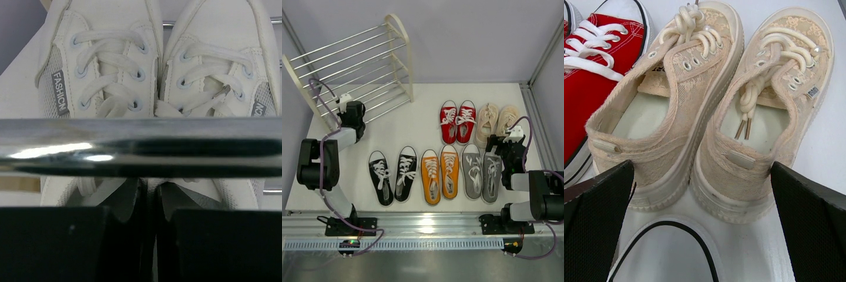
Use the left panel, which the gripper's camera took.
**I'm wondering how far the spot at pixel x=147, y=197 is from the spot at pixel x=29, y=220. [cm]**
7.4 centimetres

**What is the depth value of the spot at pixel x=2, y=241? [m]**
0.033 metres

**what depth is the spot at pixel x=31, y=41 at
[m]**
0.286 metres

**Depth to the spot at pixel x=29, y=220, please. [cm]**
3.5 centimetres

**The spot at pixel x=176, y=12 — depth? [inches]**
10.2 inches

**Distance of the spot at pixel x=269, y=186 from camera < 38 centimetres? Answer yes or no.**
yes

